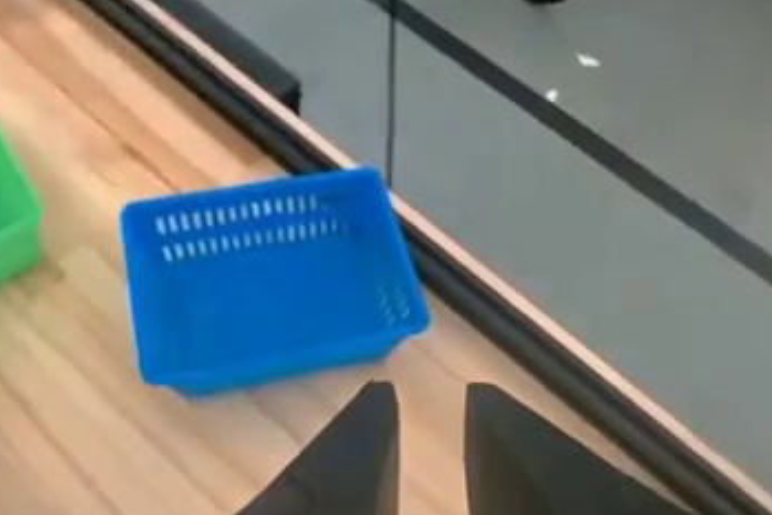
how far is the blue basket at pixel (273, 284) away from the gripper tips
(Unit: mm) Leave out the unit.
349
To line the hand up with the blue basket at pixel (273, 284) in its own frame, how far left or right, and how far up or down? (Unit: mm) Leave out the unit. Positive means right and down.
(-70, 98)
